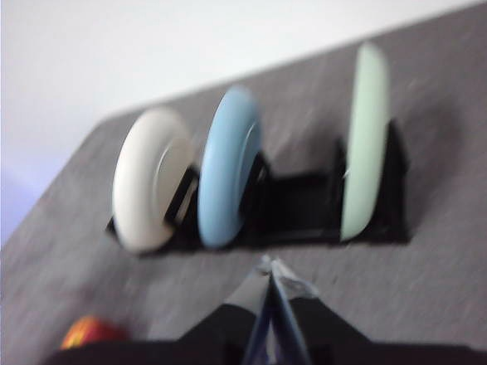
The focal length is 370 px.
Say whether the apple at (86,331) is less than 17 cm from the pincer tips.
no
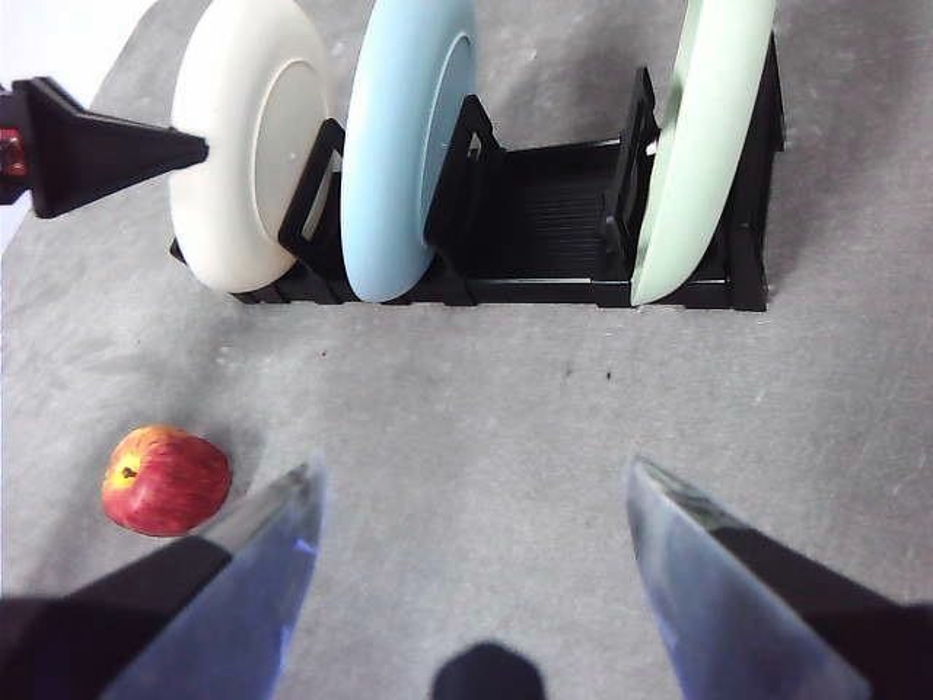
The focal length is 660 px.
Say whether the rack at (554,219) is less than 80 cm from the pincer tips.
yes
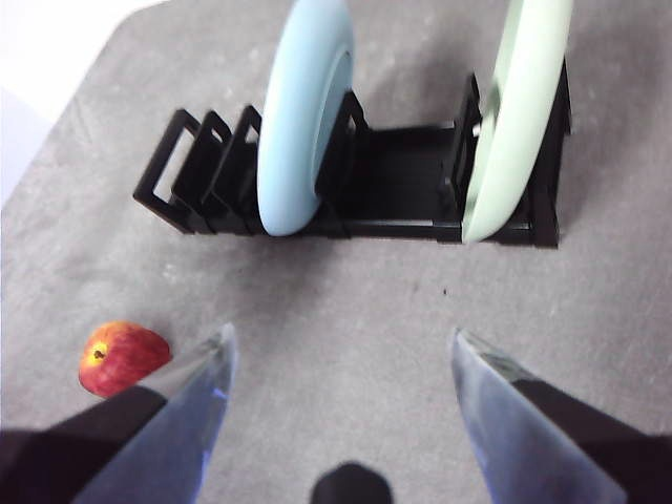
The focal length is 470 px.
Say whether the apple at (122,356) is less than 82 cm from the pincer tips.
yes
